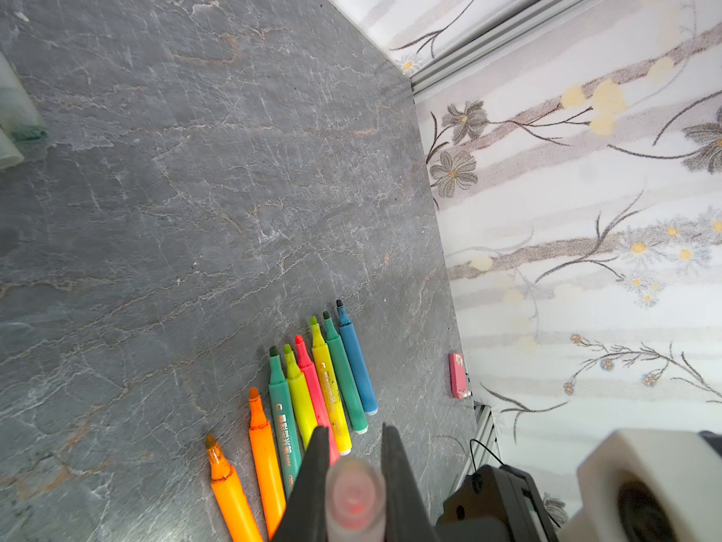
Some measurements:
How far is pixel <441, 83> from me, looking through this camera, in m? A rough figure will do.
about 0.69 m

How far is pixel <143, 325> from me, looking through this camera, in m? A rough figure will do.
about 0.17 m

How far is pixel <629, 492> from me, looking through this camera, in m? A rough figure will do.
about 0.08 m

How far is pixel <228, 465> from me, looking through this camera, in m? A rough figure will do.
about 0.19 m

